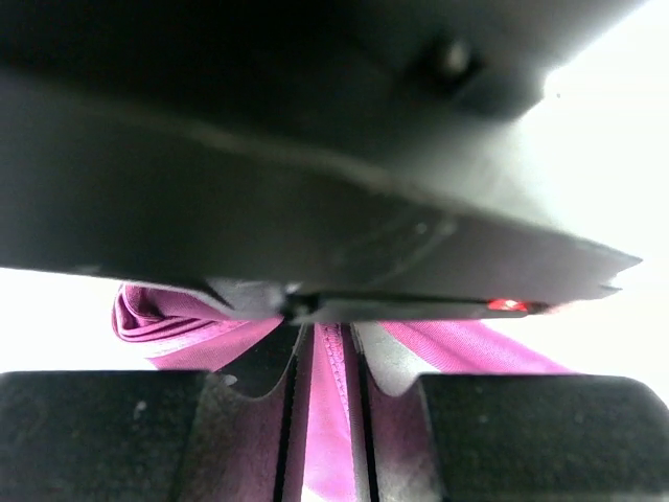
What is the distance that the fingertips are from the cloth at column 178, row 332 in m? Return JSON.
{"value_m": 0.055}
